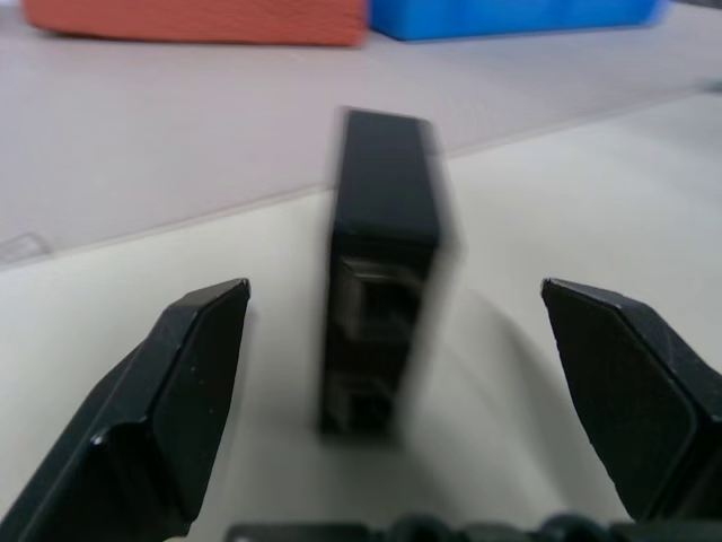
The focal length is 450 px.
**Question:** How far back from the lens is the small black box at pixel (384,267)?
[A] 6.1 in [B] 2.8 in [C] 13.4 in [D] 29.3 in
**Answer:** B

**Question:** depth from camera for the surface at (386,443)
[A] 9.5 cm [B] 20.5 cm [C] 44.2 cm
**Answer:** A

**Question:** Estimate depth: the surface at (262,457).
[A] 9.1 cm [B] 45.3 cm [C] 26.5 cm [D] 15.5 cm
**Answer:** A

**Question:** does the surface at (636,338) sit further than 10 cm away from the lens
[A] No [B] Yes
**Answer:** A

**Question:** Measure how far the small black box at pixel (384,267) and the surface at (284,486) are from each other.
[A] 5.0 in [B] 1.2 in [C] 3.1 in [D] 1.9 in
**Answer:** D

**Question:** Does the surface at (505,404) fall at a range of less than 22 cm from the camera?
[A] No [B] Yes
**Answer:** B

